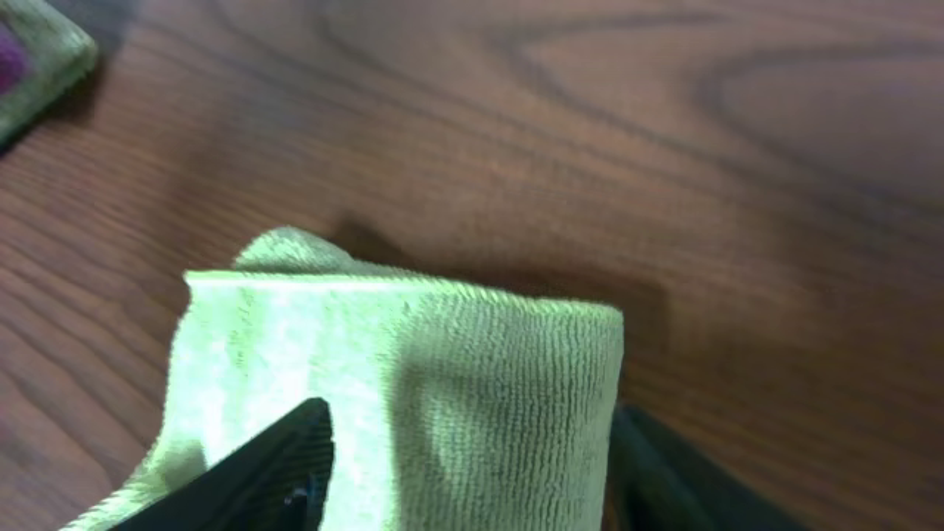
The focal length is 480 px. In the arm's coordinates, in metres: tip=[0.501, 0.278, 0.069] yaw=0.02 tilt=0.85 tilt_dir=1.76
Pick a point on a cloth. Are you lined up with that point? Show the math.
Cloth: pixel (463, 370)
Spot straight below the gripper: (483, 443)
Offset right in the picture ≈ -0.005 m
Offset up in the picture ≈ 0.016 m
Picture right, in the arm's axes = (cos(yaw), sin(yaw)) = (cos(0.02), sin(0.02)) = (1.000, 0.020)
Picture up, in the arm's axes = (-sin(yaw), cos(yaw)) = (-0.020, 1.000)
Move = offset right × picture right + offset up × picture up = -0.005 × (1.000, 0.020) + 0.016 × (-0.020, 1.000) = (-0.005, 0.016) m
Goal = tip + move = (0.501, 0.278) + (-0.005, 0.016) = (0.496, 0.294) m
Length of the move = √((-0.005)² + 0.016²) = 0.017 m
Lined up (within 0.02 m)? 0.017 < 0.02, so yes
